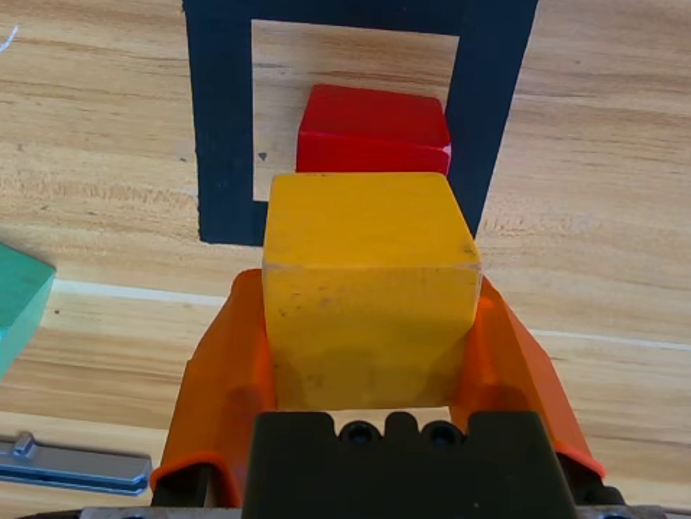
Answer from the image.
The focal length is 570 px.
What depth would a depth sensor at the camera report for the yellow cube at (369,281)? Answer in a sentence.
The z-distance from the camera to the yellow cube at (369,281) is 4.3 inches.
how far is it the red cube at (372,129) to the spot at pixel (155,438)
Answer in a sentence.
A straight line from the red cube at (372,129) to the spot at pixel (155,438) would be 8.5 inches long.
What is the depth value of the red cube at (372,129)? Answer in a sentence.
The red cube at (372,129) has a depth from the camera of 5.9 inches.
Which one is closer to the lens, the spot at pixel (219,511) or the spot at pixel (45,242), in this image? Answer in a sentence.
Checking the spot at pixel (219,511) against the spot at pixel (45,242), the one with less depth is the spot at pixel (219,511).
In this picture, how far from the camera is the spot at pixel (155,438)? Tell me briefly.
The spot at pixel (155,438) sits 11.4 inches from the camera.
